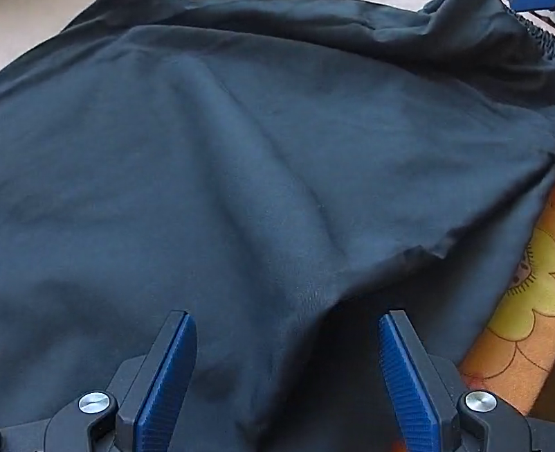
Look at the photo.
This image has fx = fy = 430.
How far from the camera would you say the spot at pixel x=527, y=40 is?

280 mm

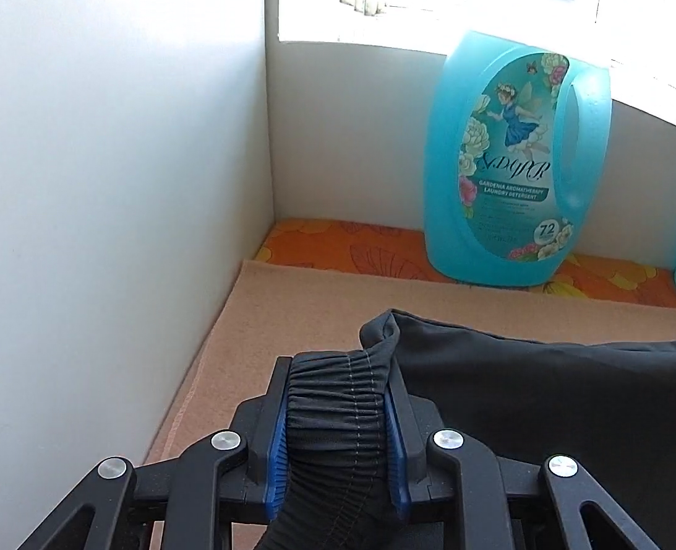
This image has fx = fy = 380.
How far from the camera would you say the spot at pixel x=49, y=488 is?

112 mm

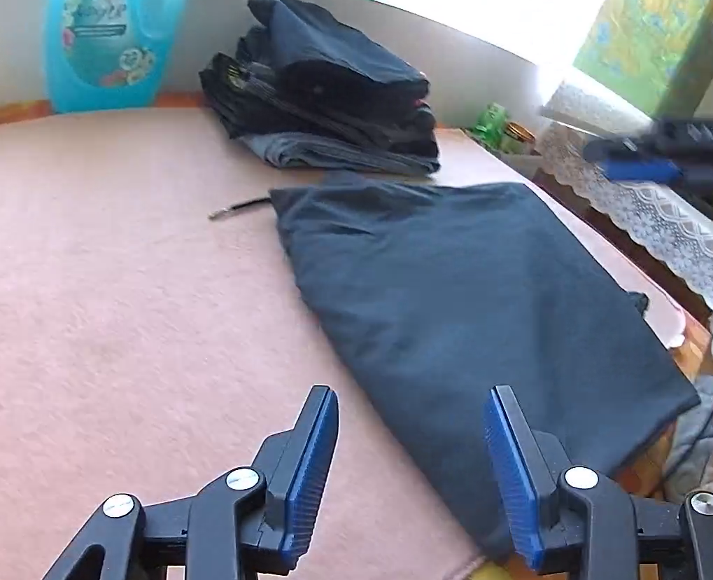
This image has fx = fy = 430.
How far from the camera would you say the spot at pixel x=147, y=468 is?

157 mm

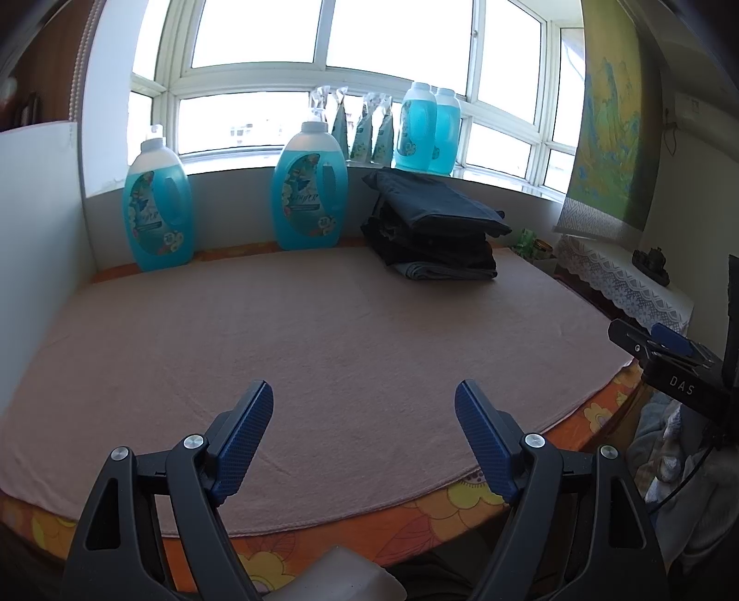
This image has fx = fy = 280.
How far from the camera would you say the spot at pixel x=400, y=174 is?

602 mm

